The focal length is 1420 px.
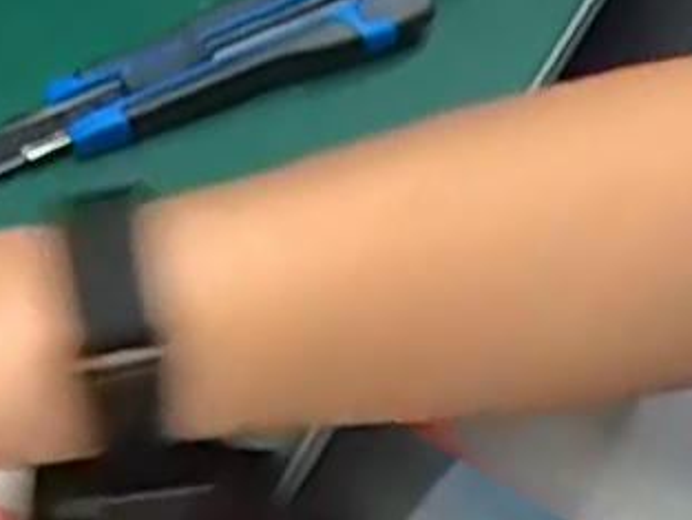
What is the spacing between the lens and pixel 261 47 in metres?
0.507

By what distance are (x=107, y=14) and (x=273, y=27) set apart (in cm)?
7.8

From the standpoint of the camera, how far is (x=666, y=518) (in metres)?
1.224

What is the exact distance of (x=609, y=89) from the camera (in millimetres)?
344

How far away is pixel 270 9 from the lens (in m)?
0.518

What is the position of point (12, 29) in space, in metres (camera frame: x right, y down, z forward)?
(-0.124, -0.085, 0.531)

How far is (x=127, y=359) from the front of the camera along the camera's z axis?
31.8cm

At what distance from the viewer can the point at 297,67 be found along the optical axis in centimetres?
51.0

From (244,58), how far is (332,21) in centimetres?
3.6

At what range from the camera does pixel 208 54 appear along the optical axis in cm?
50.5

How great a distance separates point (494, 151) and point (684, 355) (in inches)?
2.63

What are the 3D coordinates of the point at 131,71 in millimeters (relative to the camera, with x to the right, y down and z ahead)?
(-75, -66, 499)

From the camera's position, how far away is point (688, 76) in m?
0.345

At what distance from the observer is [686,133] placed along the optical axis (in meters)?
0.331

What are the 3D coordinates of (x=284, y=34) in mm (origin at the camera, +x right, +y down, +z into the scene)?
(-22, -80, 509)

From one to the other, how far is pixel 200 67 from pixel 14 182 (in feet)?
0.250

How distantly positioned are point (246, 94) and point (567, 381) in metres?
0.203
